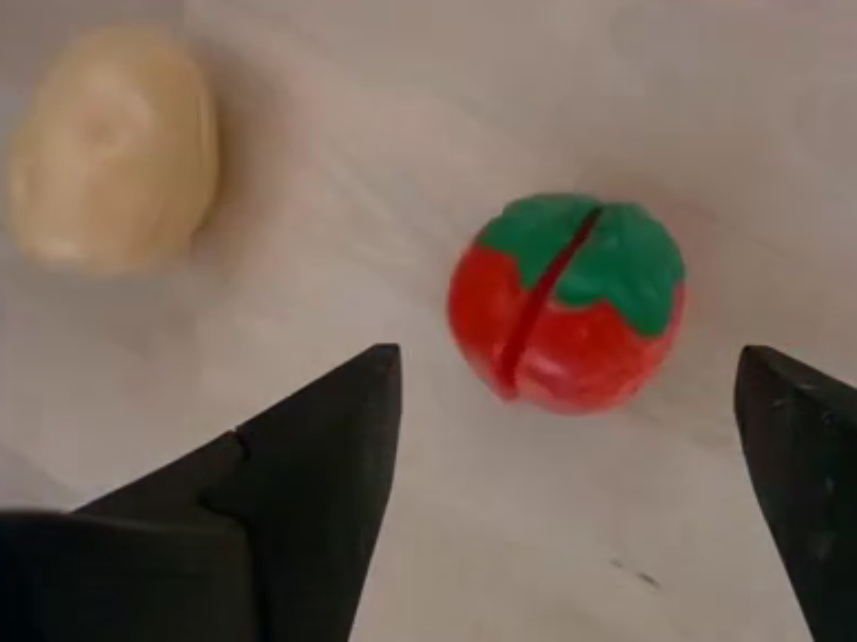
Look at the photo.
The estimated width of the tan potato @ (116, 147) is 4.5 cm.
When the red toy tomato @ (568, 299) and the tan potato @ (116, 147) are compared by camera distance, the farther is the tan potato.
